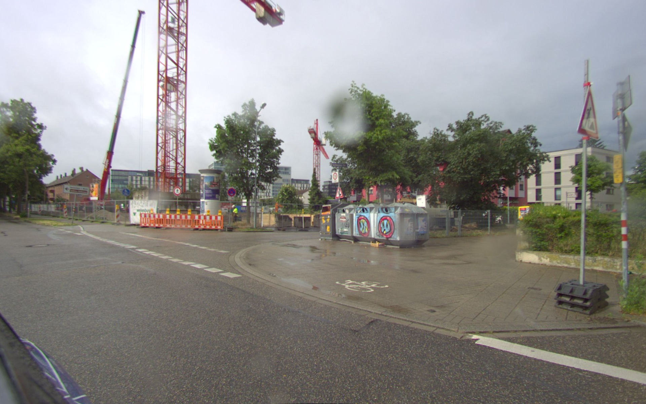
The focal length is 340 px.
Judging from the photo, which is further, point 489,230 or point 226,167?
point 226,167

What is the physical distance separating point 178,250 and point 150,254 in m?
1.31

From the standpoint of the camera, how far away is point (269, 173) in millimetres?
25750

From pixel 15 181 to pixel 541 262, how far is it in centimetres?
6766

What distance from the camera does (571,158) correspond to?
2430 inches

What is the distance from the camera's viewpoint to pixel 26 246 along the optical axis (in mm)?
12168

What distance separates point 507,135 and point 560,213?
14.6m

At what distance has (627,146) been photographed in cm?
479

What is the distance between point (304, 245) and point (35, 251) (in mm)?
9067

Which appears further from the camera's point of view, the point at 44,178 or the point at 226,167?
the point at 44,178

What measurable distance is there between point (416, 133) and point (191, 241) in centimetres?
2296

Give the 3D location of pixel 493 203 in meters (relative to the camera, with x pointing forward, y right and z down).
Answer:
(21.53, 11.22, 0.17)

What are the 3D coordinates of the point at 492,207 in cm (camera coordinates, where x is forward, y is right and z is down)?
(2148, 1117, 39)

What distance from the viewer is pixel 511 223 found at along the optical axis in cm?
2072

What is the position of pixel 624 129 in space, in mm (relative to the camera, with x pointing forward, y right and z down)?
(4874, 4455, -1014)

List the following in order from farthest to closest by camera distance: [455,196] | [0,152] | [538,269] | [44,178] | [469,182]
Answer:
[44,178]
[0,152]
[469,182]
[455,196]
[538,269]

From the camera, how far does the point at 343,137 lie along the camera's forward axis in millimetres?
19121

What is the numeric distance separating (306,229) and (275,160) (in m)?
6.11

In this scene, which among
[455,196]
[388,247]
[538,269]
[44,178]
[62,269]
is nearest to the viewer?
[62,269]

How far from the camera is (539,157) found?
20.1 metres

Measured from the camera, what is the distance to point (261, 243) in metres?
15.1

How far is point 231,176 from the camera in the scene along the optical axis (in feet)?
78.5

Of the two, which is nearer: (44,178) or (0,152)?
(0,152)
